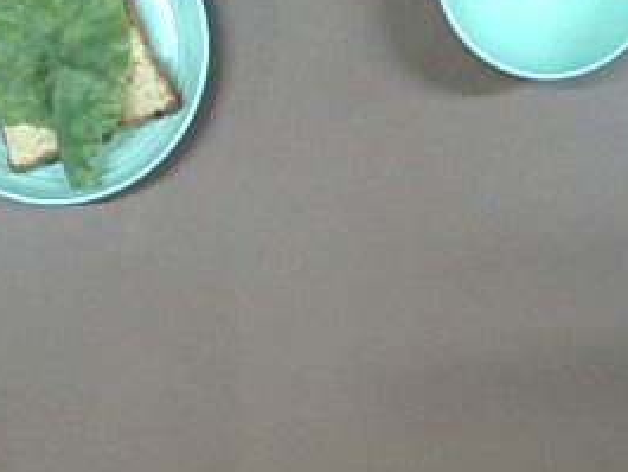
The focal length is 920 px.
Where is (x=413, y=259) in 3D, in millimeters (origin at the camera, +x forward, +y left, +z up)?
(615, -65, -16)

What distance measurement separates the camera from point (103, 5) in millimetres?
564

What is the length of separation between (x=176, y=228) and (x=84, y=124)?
93 mm

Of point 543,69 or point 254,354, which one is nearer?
point 543,69

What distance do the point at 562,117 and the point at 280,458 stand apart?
0.969ft

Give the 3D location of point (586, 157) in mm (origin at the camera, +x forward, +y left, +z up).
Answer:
(612, -178, 51)

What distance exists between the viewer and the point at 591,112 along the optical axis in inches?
23.99

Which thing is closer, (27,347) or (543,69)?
(543,69)

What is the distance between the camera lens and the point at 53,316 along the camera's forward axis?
0.614 metres

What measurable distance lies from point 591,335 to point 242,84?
0.286 m

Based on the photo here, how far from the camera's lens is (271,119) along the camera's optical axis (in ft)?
1.987

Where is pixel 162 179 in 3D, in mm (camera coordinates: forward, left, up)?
(607, 101, 37)

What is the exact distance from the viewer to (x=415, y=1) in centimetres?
60.1

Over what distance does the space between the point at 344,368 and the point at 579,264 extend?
0.171m

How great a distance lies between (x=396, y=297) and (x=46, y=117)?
25.5 cm

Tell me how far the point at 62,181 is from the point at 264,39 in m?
0.160

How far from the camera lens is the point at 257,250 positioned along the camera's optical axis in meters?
0.612

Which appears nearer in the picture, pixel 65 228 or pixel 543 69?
pixel 543 69

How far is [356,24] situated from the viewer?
1.974 ft

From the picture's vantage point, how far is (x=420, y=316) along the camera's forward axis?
0.618m

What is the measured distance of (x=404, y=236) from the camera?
61.3cm
